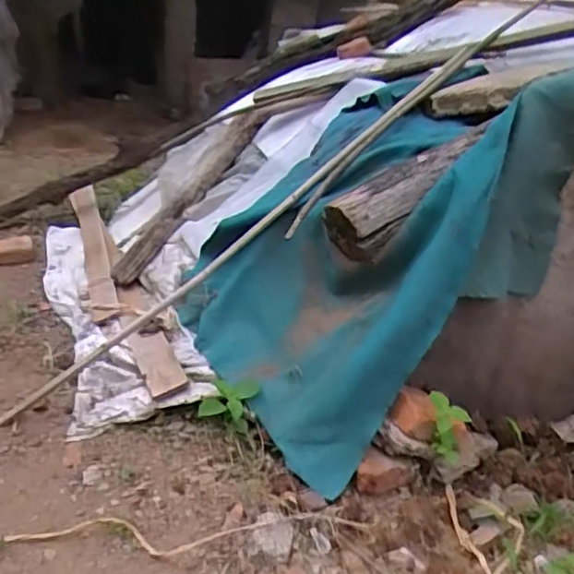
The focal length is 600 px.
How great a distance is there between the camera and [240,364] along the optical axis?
1.32 metres

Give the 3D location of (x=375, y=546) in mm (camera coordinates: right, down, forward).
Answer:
(151, 445, 1031)

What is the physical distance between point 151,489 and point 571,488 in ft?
2.67

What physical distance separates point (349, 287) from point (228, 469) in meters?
0.43

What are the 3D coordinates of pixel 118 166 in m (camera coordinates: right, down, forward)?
(-0.588, -0.420, 2.101)

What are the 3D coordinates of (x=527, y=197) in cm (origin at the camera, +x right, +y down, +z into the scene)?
(43.6, -16.2, 109.2)

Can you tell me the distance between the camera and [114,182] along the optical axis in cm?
248.9

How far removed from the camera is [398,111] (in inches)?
57.13

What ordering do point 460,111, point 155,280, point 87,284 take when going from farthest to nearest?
point 87,284
point 155,280
point 460,111

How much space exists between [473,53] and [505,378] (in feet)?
2.72

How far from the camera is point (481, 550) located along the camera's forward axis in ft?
3.37

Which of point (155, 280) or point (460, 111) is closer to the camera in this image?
point (460, 111)

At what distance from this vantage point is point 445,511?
3.704 feet

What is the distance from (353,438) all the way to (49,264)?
124.9 cm

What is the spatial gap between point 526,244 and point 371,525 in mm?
591

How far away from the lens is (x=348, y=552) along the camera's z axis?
100.5 centimetres

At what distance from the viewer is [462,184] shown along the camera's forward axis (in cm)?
111.9

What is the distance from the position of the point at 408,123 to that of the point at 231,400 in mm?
771

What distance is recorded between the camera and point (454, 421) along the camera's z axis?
1066mm

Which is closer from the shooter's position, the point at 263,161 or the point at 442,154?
the point at 442,154

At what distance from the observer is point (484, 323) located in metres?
1.22

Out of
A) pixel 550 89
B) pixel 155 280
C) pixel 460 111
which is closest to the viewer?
pixel 550 89

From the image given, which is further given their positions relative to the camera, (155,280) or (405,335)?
(155,280)
